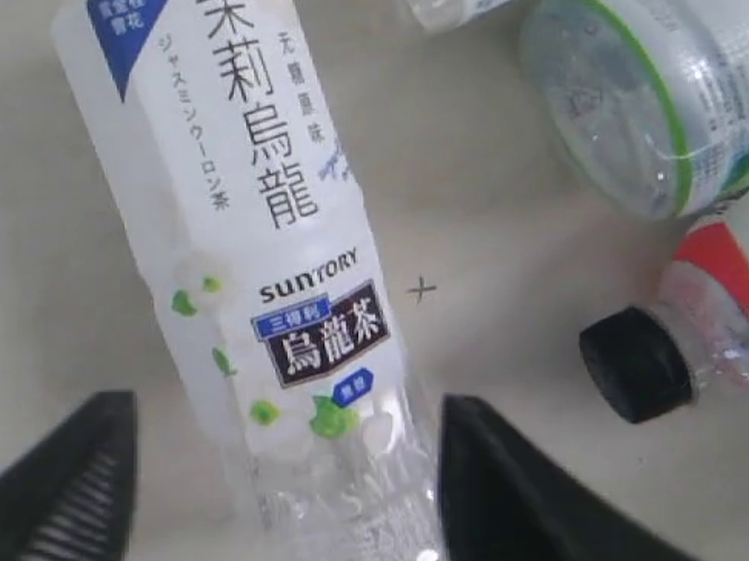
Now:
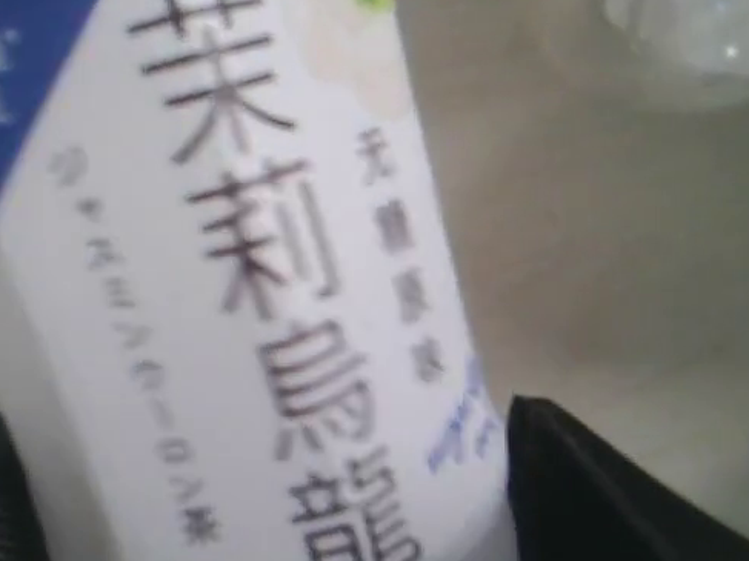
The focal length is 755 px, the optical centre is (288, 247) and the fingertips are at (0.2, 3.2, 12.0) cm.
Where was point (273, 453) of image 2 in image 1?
[250, 162]
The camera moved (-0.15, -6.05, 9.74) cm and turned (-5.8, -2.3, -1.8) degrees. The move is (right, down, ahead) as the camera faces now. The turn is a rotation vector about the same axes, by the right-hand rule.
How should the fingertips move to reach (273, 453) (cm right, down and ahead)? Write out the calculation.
In image 1: (250, 162)
Lens distortion: small
Corrected for the turn = (250, 162) rotated by (5.8, 2.3, 1.8) degrees = (284, 83)
Parallax in y = 83 - 453 = -370 px
Pixels from centre = 83 - 247 = -164 px
Depth = (focal length * move down - pixels from centre * move ahead) / parallax = (755 * (-6.05) - (-164) * 9.74) / (-370) = (-4567.75 - (-1597.36)) / (-370) = -2970.39 / (-370) = 8.0 cm
Right of the camera = (x - centre x) * depth / focal length = (273 - 288) * 8.0 / 755 = -0.2 cm
Down from the camera = (y - centre y) * depth / focal length = (453 - 247) * 8.0 / 755 = 2.2 cm
From the fingertips = (right, down, depth) - fingertips = (-0.2, 2.2, 8.0) - (0.2, 3.2, 12.0) = (-0.4, -1.0, -4.0) cm
Would closing now pinch that exact spot? no
